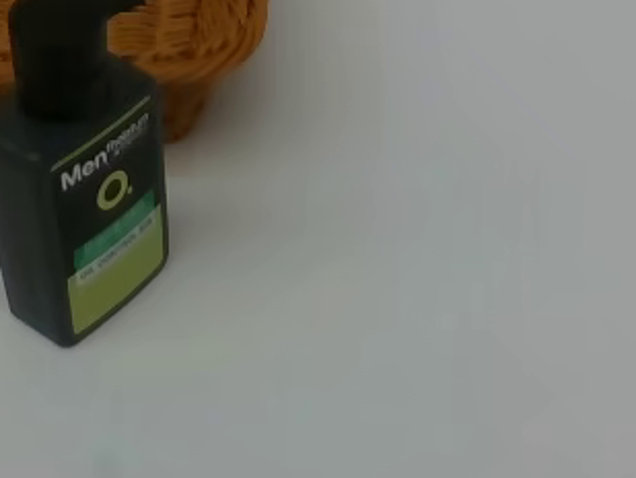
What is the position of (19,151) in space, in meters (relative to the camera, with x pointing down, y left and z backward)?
(-0.030, 0.101, -0.413)

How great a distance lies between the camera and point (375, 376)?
18.99 inches

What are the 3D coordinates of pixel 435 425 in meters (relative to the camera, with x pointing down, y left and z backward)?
(0.069, -0.043, -0.468)

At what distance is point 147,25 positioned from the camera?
62.1cm

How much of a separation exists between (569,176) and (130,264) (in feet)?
0.65

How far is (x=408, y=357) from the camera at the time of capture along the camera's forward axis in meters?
0.49

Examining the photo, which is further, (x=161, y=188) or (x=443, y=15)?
(x=443, y=15)

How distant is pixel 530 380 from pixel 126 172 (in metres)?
0.17

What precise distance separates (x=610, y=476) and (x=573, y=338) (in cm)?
6.2

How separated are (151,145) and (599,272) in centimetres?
19.2

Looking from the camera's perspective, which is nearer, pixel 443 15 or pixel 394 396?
pixel 394 396

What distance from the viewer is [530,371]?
0.49m

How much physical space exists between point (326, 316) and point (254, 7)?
0.13m

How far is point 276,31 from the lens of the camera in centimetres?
62.2

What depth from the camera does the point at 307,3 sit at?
638 millimetres

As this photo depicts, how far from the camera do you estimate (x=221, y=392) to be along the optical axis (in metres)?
0.47

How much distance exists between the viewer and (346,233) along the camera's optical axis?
1.746 feet

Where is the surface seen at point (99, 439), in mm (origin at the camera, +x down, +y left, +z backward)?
(76, 82, -459)

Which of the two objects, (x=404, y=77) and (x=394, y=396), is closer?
(x=394, y=396)

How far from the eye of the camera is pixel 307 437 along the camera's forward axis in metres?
0.46

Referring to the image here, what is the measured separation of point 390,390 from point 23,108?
0.17m
